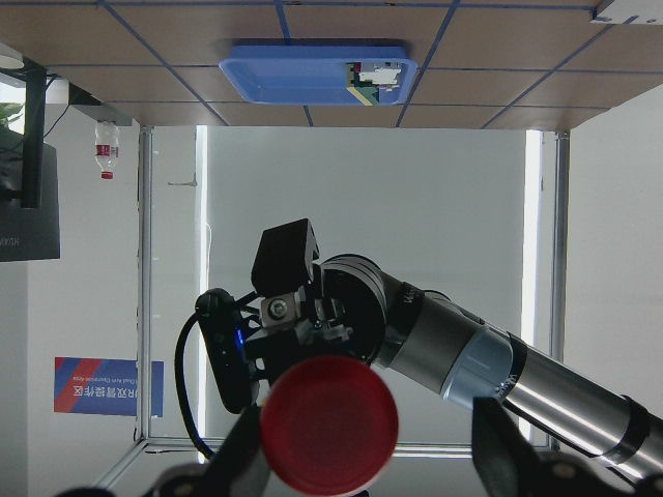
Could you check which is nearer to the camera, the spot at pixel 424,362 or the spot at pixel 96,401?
the spot at pixel 424,362
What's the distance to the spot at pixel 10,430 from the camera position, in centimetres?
251 centimeters
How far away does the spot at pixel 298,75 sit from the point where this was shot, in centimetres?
92 centimeters
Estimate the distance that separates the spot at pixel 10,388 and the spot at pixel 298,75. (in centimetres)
250 centimeters
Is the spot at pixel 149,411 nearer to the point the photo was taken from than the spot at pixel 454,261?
yes
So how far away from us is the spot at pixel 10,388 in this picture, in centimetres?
250 centimeters
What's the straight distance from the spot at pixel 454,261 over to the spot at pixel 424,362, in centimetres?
204 centimeters
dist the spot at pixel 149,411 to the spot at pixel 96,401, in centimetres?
135 centimeters
